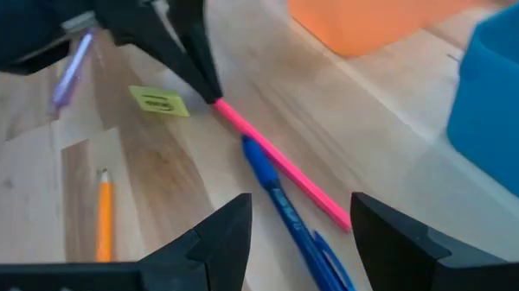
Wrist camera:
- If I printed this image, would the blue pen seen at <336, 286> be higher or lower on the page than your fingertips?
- lower
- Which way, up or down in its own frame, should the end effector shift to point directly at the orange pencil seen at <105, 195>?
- down
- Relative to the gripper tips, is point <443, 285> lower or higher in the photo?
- lower
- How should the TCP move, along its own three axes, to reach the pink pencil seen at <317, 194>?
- right 0.5 inches, down 0.8 inches and forward 1.8 inches
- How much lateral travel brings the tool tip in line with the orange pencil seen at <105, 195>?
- left 4.7 inches
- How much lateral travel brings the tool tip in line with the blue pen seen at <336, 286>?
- right 0.6 inches
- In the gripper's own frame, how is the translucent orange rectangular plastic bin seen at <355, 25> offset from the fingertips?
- right 1.9 inches, up 2.9 inches and forward 5.4 inches
